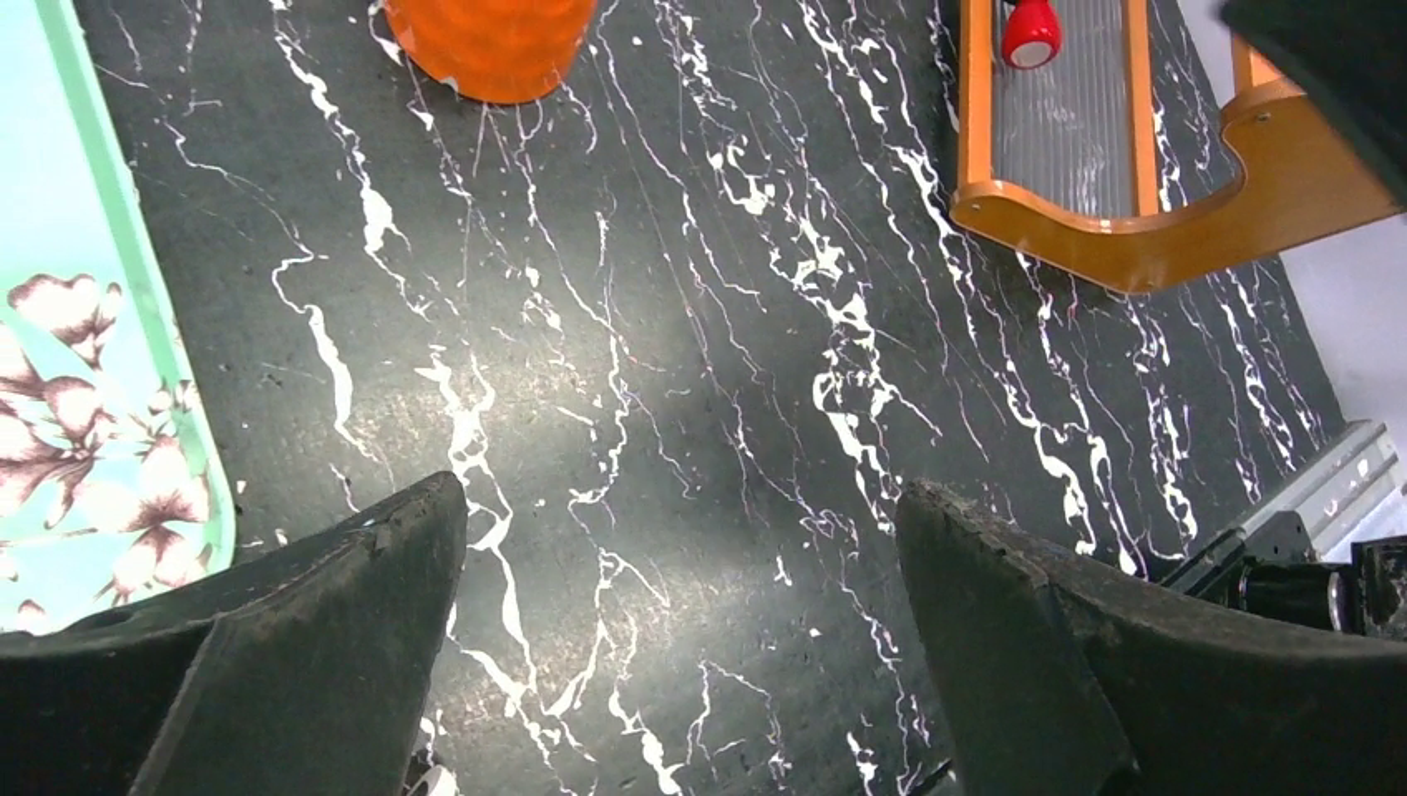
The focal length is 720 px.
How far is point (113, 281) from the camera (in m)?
0.250
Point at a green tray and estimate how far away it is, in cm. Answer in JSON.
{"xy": [115, 490], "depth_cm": 24.0}
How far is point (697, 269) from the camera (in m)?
0.363
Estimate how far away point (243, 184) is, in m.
0.278
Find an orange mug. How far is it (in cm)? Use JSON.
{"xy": [495, 45], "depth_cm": 29.6}
